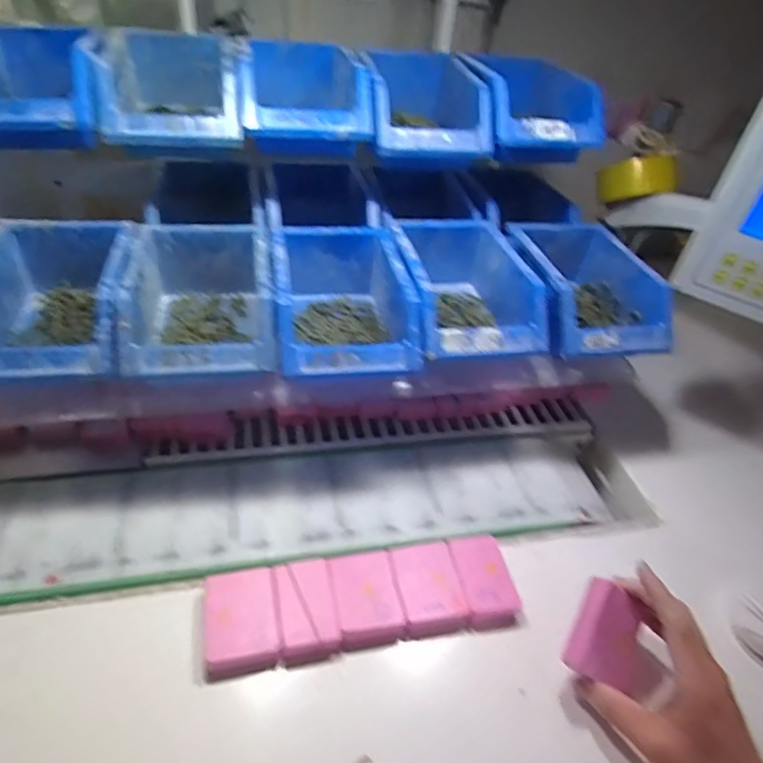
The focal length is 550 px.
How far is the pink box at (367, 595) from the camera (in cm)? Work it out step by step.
Opposite edges: (359, 553), (376, 646)
Physical size ≈ 7.7 cm
Apparent size = √((376 - 359)² + (646 - 553)²) = 95 px
Depth = focal length × physical size / apparent size = 550 × 7.7 / 95 = 44.6 cm
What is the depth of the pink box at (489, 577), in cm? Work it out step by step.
Opposite edges: (472, 536), (498, 628)
Physical size ≈ 8.1 cm
Apparent size = √((498 - 472)² + (628 - 536)²) = 96 px
Depth = focal length × physical size / apparent size = 550 × 8.1 / 96 = 46.4 cm
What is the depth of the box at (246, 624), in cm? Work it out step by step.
Opposite edges: (241, 571), (241, 675)
Physical size ≈ 8.2 cm
Apparent size = 675 - 571 = 104 px
Depth = focal length × physical size / apparent size = 550 × 8.2 / 104 = 43.4 cm
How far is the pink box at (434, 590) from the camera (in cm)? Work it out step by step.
Opposite edges: (419, 545), (441, 634)
Physical size ≈ 7.6 cm
Apparent size = √((441 - 419)² + (634 - 545)²) = 92 px
Depth = focal length × physical size / apparent size = 550 × 7.6 / 92 = 45.4 cm
